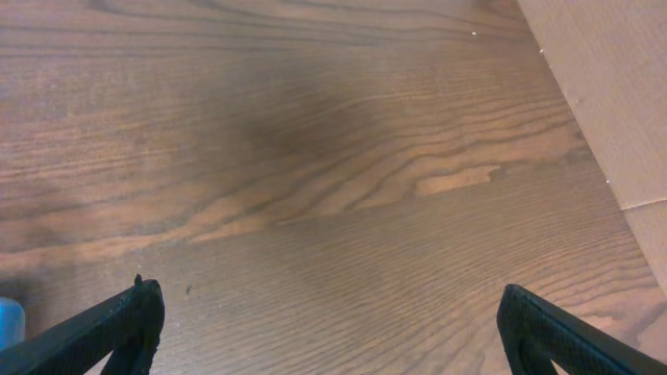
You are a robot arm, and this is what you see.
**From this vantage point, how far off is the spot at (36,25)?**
Roughly 31.3 centimeters.

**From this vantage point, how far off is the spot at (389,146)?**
Roughly 36.6 centimeters.

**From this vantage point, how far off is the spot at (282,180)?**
Roughly 32.3 centimeters.

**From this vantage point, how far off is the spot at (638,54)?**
Roughly 38.7 centimeters.

